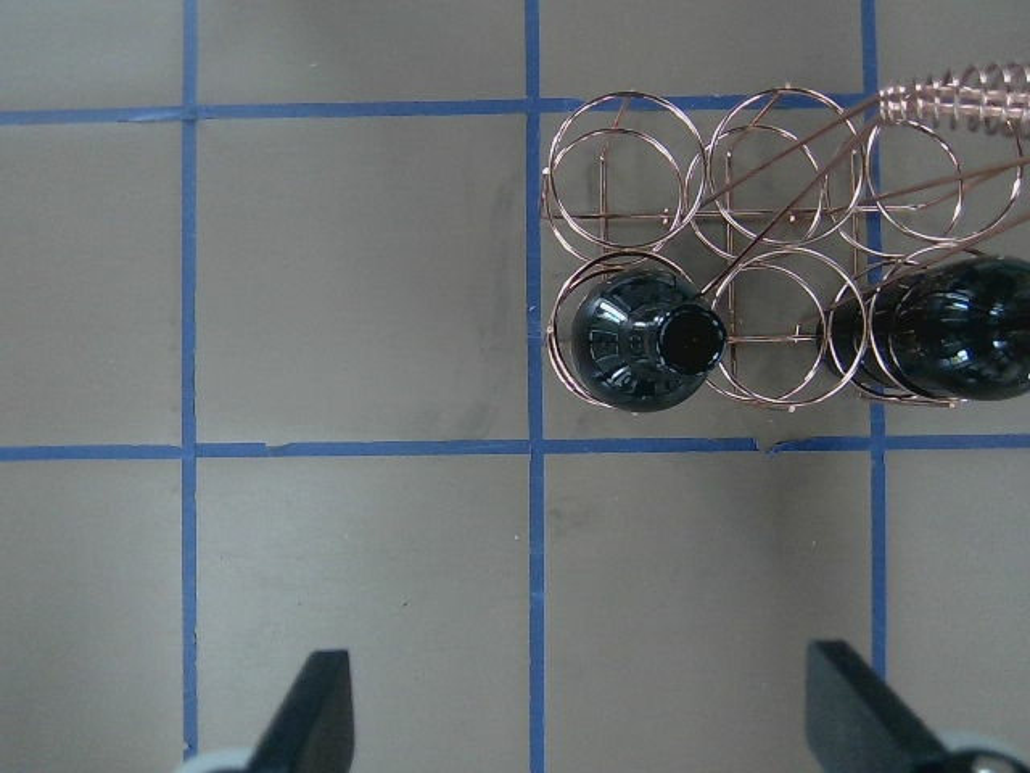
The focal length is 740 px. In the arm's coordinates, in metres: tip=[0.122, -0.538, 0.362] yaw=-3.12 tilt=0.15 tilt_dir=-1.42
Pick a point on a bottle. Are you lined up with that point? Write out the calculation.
Bottle: at (649, 338)
Going straight down, the gripper lands at: (549, 499)
Offset right in the picture ≈ 0.035 m
Offset up in the picture ≈ 0.083 m
Picture right, in the arm's axes = (cos(yaw), sin(yaw)) = (cos(-3.12), sin(-3.12)) = (-1.000, -0.022)
Picture up, in the arm's axes = (-sin(yaw), cos(yaw)) = (0.022, -1.000)
Move = offset right · picture right + offset up · picture up = 0.035 · (-1.000, -0.022) + 0.083 · (0.022, -1.000) = (-0.033, -0.084) m
Goal = tip + move = (0.122, -0.538) + (-0.033, -0.084) = (0.089, -0.622) m
Distance to move = √((-0.033)² + (-0.084)²) = 0.090 m
Lined up (within 0.02 m)? 0.090 ≥ 0.02, so no
